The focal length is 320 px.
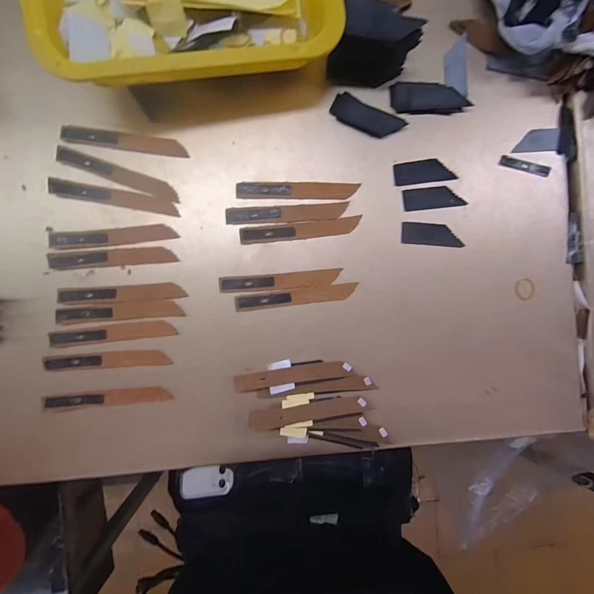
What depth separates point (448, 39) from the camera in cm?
33.4

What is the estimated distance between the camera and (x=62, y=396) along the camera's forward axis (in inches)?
12.63

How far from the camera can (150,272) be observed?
0.329m

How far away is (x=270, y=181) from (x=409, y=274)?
0.176 meters

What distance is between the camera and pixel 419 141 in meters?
0.332

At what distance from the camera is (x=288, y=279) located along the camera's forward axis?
0.334m

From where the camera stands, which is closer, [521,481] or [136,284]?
[136,284]

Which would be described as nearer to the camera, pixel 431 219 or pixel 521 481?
pixel 431 219

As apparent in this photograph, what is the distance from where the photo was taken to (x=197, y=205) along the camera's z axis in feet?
1.082

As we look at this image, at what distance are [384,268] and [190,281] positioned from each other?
20.3 cm

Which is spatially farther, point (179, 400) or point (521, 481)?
point (521, 481)

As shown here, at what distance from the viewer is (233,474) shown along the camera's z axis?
386 millimetres

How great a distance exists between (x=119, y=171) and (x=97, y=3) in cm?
13.9

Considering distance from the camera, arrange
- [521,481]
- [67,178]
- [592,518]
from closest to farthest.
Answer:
[67,178] < [521,481] < [592,518]

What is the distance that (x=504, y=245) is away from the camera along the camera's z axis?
1.119 feet

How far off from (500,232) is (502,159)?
77 mm

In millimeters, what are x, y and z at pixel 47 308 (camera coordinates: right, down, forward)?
(-250, 11, 321)

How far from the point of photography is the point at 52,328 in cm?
32.3

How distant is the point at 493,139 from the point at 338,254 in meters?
0.202

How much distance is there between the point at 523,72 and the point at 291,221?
0.293 m

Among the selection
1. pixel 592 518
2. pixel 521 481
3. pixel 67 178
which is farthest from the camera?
pixel 592 518

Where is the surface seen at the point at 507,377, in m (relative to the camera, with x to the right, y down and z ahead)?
(0.226, 0.087, 0.344)

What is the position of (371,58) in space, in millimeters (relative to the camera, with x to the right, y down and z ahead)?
(70, -223, 299)
